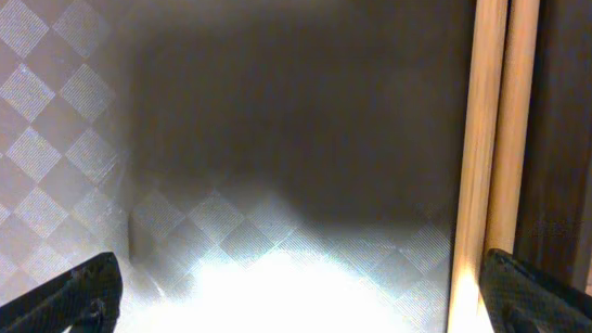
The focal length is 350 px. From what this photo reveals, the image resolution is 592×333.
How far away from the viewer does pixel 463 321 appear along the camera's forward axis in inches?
4.24

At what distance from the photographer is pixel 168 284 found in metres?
0.116

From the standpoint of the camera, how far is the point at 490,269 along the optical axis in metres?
0.091

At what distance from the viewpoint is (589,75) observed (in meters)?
0.094

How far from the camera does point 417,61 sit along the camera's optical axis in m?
0.098

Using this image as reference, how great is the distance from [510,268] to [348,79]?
0.207 feet

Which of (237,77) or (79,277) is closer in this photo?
(79,277)

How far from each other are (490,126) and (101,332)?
0.116 m

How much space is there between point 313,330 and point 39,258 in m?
0.092

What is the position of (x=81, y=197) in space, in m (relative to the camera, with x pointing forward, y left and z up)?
(0.111, 0.067, -0.010)

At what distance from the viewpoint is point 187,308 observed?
117 millimetres

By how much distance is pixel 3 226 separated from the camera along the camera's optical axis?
0.376 ft

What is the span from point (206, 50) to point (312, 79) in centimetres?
3.2

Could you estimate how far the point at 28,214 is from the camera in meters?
0.113

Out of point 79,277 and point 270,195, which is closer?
point 79,277

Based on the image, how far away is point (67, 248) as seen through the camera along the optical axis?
11.5cm

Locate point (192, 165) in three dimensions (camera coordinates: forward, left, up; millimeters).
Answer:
(107, 31, 0)

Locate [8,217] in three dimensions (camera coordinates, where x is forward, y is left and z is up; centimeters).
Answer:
(11.4, 9.2, -1.6)

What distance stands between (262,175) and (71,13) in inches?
2.85

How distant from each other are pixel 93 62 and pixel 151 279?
6.9 centimetres
